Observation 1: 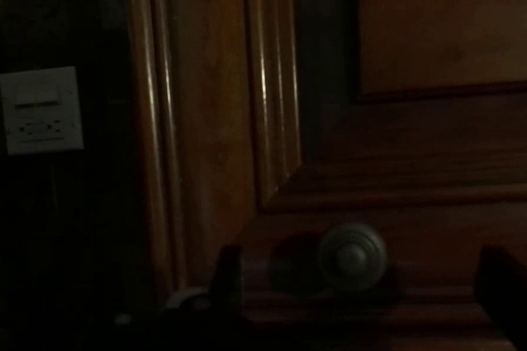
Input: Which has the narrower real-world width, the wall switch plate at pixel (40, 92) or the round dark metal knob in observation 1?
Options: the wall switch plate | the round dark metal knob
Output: the round dark metal knob
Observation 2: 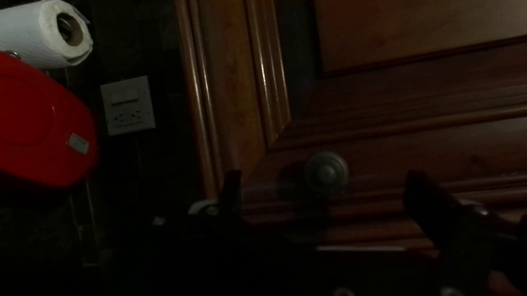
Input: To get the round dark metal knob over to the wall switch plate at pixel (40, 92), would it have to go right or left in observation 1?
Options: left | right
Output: left
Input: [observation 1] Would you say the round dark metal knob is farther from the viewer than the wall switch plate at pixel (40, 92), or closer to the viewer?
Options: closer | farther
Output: closer
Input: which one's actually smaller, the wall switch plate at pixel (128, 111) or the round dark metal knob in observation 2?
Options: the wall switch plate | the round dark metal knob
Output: the round dark metal knob
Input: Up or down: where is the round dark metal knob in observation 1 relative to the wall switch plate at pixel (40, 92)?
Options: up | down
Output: down
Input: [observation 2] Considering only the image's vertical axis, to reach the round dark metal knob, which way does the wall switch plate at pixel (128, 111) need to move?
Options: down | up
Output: down
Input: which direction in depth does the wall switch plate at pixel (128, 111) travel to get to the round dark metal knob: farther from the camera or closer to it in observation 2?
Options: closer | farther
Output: closer
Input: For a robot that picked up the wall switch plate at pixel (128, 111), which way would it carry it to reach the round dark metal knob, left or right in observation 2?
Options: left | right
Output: right
